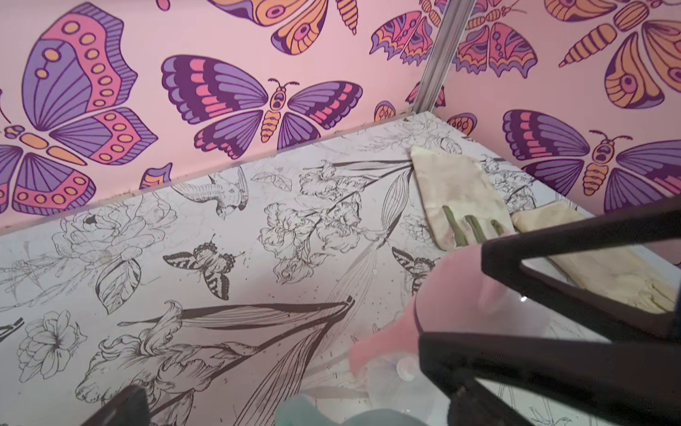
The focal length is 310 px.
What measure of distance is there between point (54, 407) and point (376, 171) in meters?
0.497

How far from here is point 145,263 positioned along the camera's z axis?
0.342m

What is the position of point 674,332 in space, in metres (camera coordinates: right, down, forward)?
(0.114, 0.039, 0.123)

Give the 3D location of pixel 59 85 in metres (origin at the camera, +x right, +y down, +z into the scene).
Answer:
(-0.316, -0.135, 0.321)

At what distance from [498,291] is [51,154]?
0.481 meters

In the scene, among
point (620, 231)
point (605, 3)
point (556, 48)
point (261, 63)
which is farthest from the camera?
point (556, 48)

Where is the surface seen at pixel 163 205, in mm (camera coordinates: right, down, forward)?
(-247, -10, 410)

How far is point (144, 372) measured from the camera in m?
0.265

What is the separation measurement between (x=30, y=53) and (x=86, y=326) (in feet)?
0.884

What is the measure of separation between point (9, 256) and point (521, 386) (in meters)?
0.477

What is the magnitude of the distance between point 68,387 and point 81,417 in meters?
0.031

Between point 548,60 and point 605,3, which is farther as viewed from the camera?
point 548,60

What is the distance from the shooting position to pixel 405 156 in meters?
0.612

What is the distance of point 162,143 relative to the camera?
0.434 meters

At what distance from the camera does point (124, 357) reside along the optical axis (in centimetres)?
27.0

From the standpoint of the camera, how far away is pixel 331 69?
1.860 ft

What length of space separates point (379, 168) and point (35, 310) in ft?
1.641

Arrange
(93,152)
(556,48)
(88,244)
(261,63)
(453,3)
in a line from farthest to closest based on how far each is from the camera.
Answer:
(453,3) → (556,48) → (261,63) → (93,152) → (88,244)

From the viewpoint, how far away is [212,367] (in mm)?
283

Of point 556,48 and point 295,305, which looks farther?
point 556,48

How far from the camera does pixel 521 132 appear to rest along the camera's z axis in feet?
2.187

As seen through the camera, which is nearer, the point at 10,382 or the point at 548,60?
the point at 10,382

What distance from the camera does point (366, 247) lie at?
0.433m
